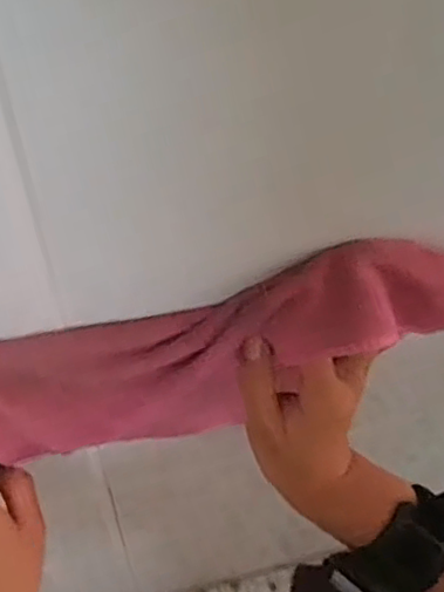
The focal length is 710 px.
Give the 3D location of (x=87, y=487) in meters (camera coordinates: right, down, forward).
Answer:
(-0.247, 0.351, 1.298)

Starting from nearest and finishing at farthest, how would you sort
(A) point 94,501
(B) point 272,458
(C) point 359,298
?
(C) point 359,298 < (B) point 272,458 < (A) point 94,501

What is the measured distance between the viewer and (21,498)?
360 mm

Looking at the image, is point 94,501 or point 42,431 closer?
point 42,431

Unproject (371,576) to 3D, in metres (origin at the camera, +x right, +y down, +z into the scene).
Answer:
(0.080, 0.149, 0.382)

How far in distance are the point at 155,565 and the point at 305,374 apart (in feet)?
3.494

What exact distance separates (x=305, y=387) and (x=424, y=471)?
1.169 meters

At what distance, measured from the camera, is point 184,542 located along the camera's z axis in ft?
4.283

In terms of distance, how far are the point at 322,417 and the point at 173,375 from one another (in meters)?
0.082

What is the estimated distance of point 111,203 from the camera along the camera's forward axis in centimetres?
126.5

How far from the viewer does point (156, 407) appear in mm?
395

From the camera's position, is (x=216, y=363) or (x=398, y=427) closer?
(x=216, y=363)

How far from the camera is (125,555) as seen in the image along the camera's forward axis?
4.234 ft

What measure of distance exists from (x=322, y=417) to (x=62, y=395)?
0.129 m

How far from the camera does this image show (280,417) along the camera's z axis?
0.353 metres

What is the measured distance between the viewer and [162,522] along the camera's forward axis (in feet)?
4.298

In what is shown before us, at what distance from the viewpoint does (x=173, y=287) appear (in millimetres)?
1358

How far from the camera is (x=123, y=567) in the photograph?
128.4 centimetres

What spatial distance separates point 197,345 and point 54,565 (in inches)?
41.16

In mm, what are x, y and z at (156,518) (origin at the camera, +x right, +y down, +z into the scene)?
(-121, 411, 1310)

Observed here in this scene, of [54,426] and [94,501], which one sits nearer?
[54,426]

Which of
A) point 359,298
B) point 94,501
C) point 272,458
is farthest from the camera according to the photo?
point 94,501
